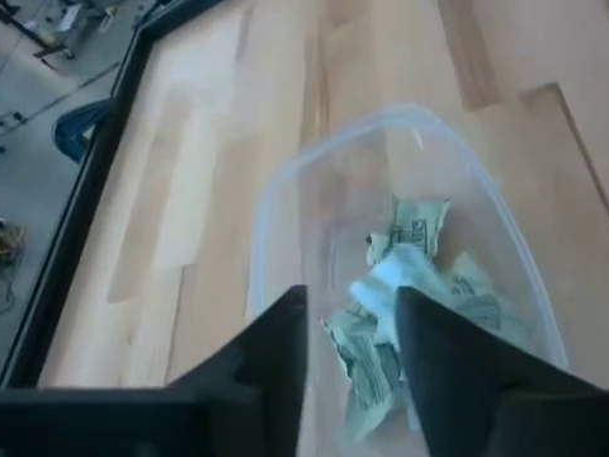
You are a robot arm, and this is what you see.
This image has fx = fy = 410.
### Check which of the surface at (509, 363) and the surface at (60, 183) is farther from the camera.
surface at (60, 183)

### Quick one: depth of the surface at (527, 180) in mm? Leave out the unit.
176

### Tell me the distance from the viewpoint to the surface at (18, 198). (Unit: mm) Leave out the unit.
2657

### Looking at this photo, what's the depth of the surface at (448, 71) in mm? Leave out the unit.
228

